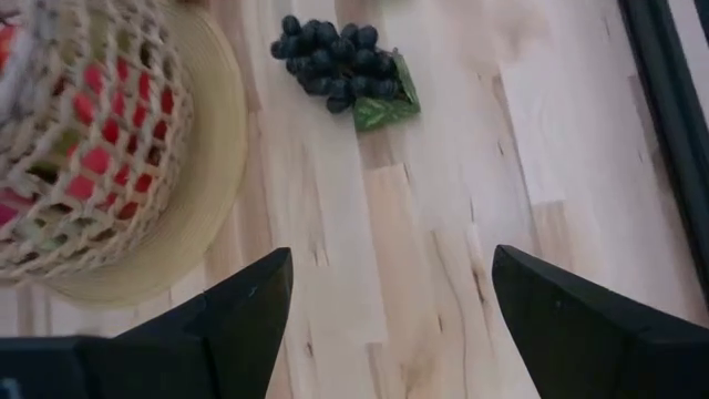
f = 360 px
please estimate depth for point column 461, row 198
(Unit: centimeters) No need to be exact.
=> 30 cm
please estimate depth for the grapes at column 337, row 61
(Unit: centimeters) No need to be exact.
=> 30 cm
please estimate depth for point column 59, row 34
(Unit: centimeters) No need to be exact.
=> 20 cm
